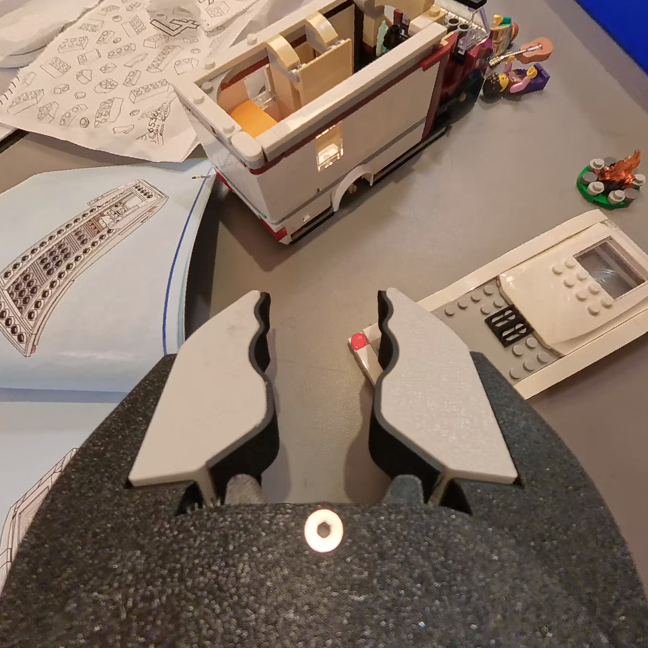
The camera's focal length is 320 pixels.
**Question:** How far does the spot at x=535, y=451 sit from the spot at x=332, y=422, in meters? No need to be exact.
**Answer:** 0.10 m

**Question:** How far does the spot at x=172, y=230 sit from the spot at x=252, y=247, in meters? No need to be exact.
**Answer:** 0.05 m

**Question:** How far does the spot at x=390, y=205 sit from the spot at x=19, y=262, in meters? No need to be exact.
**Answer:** 0.19 m

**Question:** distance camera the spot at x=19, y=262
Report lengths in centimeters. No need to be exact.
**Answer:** 14 cm

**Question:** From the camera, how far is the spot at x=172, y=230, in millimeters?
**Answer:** 154 mm

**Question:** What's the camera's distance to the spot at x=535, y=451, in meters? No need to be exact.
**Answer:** 0.07 m

